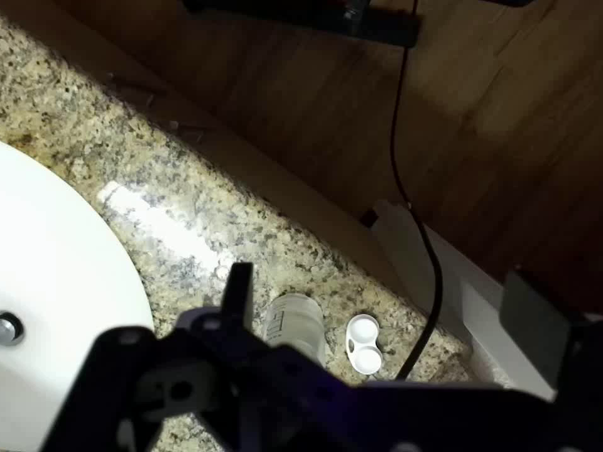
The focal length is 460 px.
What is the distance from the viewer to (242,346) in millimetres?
105

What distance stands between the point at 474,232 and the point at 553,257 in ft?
0.815

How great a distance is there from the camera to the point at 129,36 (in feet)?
4.299

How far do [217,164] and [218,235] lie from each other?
7.4cm

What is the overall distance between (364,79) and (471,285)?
880 millimetres

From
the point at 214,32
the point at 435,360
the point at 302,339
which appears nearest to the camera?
the point at 302,339

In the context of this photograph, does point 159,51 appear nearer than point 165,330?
No

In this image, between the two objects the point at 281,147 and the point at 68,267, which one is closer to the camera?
the point at 68,267

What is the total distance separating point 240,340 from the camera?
10.8cm

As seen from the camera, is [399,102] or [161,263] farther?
[399,102]

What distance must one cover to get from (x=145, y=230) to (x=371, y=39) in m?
0.993

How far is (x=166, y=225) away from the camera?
0.471m

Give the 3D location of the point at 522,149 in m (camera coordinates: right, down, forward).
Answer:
(0.632, -0.219, 1.325)

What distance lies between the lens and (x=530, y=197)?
4.425 ft

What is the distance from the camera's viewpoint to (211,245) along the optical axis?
0.471 m

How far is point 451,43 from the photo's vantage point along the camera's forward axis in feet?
4.194

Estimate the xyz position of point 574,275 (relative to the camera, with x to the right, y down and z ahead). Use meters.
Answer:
(0.817, 0.148, 1.387)

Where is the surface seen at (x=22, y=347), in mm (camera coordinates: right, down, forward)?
(-318, 139, 522)

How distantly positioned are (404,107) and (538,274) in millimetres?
646

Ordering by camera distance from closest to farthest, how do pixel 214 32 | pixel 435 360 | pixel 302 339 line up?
1. pixel 302 339
2. pixel 435 360
3. pixel 214 32

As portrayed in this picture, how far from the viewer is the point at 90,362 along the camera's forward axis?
97 millimetres

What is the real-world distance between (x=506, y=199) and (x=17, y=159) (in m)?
1.256

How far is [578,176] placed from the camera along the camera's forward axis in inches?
52.49
